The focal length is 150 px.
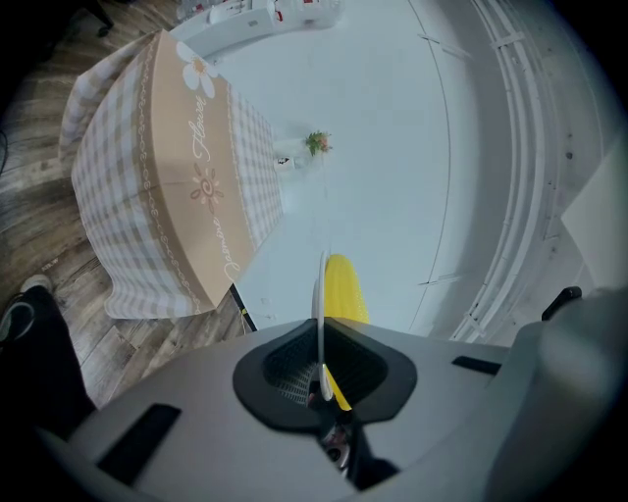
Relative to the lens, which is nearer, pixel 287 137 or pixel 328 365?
pixel 328 365

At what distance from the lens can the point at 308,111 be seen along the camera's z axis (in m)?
0.762

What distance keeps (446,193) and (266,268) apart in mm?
1656

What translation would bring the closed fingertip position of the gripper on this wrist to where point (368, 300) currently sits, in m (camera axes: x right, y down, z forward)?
(0.502, 0.481, 1.266)

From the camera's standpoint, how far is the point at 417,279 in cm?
129.1

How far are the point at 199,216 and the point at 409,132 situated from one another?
4.221 ft

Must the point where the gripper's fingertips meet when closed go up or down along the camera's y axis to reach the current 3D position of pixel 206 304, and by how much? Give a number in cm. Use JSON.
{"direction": "down", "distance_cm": 6.9}

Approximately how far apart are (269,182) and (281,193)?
8.52 inches

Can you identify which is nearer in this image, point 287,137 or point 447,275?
point 287,137

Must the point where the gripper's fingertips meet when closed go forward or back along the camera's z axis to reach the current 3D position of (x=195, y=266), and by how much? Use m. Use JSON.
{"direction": "forward", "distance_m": 0.118}

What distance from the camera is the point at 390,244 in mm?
1141

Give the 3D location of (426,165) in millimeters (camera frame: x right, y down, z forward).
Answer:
(820, -616, 877)

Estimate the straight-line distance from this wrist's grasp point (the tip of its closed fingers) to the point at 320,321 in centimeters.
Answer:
1.3

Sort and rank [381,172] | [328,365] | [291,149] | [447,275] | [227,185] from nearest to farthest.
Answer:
[328,365] → [227,185] → [291,149] → [381,172] → [447,275]

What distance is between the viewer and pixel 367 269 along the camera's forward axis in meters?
1.231

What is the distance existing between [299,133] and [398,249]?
1.158 metres

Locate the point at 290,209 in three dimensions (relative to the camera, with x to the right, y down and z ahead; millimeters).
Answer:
(-188, -271, 1034)

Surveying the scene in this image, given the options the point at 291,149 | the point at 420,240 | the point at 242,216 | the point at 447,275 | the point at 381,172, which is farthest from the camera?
the point at 447,275

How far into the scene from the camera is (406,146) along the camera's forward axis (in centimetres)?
83.5

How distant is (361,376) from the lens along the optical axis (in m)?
0.065

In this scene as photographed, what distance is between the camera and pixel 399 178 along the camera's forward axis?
0.933m

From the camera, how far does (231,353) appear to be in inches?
2.26

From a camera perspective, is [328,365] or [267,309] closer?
[328,365]

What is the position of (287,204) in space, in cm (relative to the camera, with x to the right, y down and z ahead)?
(-20.8, -30.4, 101.8)

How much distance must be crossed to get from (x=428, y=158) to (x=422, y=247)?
0.741 meters

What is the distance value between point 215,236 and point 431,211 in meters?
1.396

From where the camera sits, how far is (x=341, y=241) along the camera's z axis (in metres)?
1.134
